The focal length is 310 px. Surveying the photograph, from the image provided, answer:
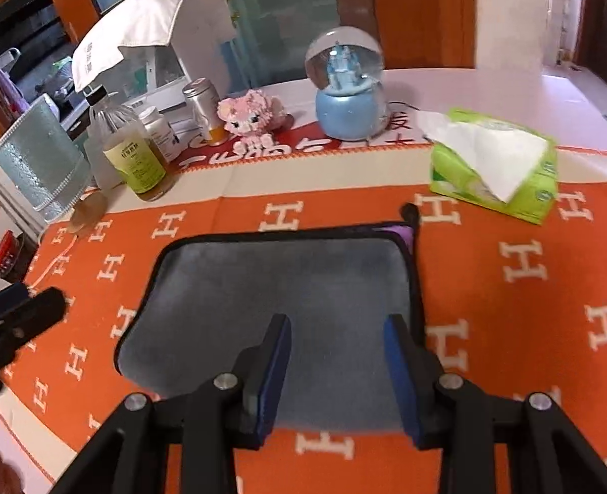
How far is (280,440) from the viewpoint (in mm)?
219

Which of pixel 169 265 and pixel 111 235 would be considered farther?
pixel 111 235

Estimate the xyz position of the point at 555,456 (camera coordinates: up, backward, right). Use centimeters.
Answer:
(-4.8, -3.9, 5.4)

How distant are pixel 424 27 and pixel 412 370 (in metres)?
0.604

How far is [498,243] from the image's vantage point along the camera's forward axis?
0.858ft

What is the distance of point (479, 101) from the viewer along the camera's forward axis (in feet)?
1.315

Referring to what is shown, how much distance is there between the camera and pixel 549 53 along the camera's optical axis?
162.2cm

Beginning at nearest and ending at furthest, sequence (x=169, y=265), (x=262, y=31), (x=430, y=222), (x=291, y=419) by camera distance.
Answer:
(x=291, y=419) < (x=430, y=222) < (x=169, y=265) < (x=262, y=31)

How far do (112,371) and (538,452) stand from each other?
1.288 feet

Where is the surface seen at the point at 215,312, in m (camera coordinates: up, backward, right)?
(-0.064, -0.294, -0.088)

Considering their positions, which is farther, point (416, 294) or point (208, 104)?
point (208, 104)

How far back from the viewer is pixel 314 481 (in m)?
0.193

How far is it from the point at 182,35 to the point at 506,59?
61.2 cm

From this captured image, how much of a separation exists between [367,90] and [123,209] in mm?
432

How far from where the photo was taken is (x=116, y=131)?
0.353m

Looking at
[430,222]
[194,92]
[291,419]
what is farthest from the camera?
[194,92]

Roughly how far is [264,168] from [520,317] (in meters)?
0.358

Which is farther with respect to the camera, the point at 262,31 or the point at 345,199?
the point at 262,31

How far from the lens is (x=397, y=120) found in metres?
0.413

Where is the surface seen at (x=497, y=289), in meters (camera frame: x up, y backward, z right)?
(-0.040, -0.237, 0.173)

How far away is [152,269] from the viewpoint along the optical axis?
0.342 m

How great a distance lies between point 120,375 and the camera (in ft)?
0.956

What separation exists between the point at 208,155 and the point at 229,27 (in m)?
0.281
